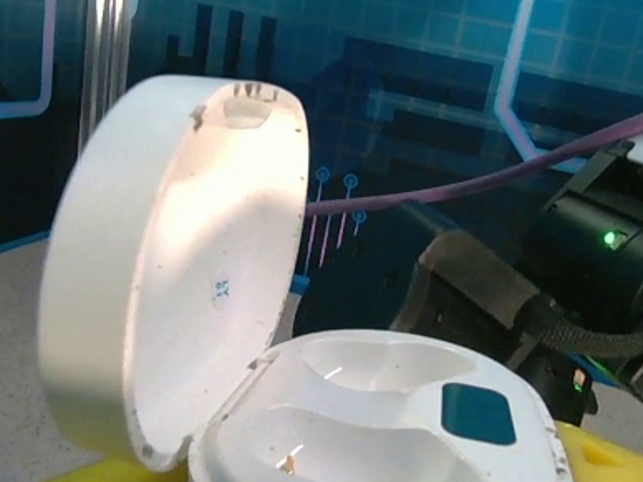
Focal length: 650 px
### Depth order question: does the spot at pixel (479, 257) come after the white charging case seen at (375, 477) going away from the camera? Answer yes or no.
yes

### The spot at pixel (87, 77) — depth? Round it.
about 84 cm

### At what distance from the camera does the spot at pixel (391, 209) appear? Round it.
about 23 cm

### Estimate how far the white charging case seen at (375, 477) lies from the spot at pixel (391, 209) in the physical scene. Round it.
about 17 cm

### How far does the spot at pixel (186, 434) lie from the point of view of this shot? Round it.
about 7 cm

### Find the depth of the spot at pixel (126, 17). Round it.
about 83 cm

